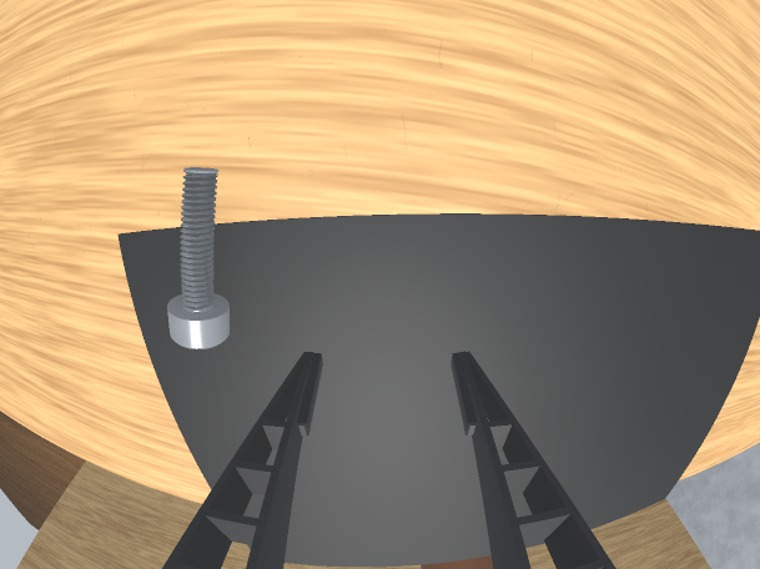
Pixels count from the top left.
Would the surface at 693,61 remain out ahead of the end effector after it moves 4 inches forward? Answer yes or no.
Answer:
no
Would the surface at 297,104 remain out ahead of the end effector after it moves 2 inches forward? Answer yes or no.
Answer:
no
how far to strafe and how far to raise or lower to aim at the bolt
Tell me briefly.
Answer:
Move the gripper 2.5 inches to the left and 0.5 inches up.
